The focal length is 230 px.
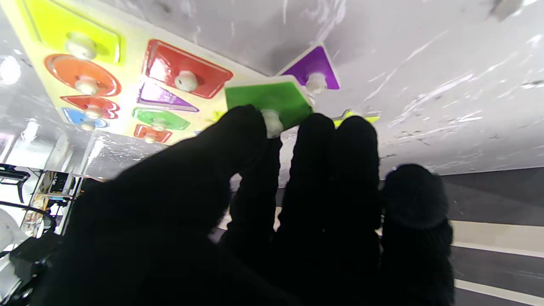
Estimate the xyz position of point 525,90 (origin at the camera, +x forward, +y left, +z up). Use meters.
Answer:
(0.148, -0.164, 0.039)

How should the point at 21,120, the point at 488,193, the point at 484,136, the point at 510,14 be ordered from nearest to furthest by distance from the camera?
the point at 510,14
the point at 484,136
the point at 21,120
the point at 488,193

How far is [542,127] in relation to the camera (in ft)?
0.641

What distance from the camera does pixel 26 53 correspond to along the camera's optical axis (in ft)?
0.495

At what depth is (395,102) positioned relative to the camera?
0.174 meters

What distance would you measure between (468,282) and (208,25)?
18.80 inches

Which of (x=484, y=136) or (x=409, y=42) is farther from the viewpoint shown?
(x=484, y=136)

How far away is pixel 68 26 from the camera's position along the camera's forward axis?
0.120 meters

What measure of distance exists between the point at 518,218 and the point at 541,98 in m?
0.263

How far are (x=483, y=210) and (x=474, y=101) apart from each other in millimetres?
282

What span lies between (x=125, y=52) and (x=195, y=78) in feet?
0.136

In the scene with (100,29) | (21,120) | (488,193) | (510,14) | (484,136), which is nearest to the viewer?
(510,14)

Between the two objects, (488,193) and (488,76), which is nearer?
(488,76)

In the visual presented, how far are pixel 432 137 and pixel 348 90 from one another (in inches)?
5.12

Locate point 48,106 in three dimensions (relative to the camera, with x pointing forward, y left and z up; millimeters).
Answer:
(231, 229, 43)

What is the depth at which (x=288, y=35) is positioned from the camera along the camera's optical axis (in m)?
0.120

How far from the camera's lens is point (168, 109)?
0.208m

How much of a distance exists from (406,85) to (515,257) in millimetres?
350

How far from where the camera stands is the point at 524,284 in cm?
30.0

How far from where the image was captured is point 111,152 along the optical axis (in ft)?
1.293

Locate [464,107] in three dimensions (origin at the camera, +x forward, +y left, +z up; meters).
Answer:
(0.173, -0.143, 0.032)

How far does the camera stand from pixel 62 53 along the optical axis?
0.142 m

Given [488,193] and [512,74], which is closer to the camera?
[512,74]
